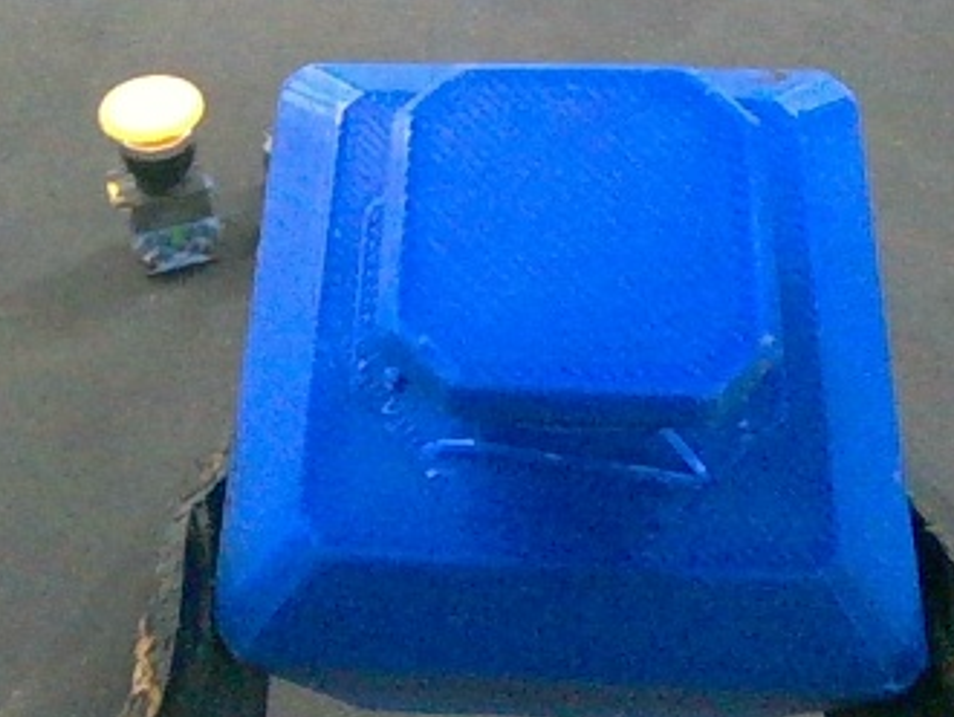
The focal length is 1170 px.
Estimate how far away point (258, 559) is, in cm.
7.3
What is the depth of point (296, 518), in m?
0.072
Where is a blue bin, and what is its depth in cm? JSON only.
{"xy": [568, 449], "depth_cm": 6.9}
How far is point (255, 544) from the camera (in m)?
0.073
